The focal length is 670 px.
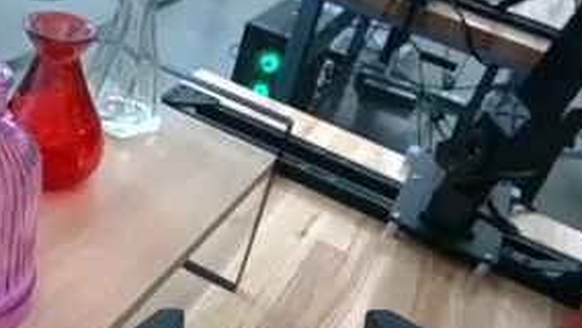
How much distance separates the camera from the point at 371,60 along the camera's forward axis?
3388 mm

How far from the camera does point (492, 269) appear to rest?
2.507 feet

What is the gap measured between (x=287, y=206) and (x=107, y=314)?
0.430 m

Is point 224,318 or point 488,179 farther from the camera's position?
point 488,179

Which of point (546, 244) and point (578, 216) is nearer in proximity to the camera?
point (546, 244)

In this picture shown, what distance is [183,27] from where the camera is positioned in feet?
11.513

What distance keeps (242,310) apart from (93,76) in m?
0.242

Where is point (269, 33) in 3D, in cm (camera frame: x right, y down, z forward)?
(-8.1, -43.9, 232.1)

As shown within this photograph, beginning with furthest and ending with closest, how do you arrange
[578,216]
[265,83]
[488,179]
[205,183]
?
1. [578,216]
2. [265,83]
3. [488,179]
4. [205,183]

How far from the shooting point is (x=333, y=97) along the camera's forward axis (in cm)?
291.2

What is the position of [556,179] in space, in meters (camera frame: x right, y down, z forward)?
(1.203, 0.079, 3.176)

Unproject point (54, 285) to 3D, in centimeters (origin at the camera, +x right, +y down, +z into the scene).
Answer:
(-12.9, 6.6, 34.6)

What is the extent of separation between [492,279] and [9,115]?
60.5 centimetres

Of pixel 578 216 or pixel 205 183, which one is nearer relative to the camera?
pixel 205 183

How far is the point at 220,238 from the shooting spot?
0.668m

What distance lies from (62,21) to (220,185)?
0.158m

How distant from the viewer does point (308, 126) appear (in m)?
0.937

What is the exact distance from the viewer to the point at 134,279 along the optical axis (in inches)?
14.59

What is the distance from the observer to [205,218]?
441 millimetres

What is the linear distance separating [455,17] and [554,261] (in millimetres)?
1076

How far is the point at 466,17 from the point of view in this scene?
176.3 cm

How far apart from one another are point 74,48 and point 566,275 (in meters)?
0.587

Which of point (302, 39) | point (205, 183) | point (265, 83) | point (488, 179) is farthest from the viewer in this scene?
point (265, 83)
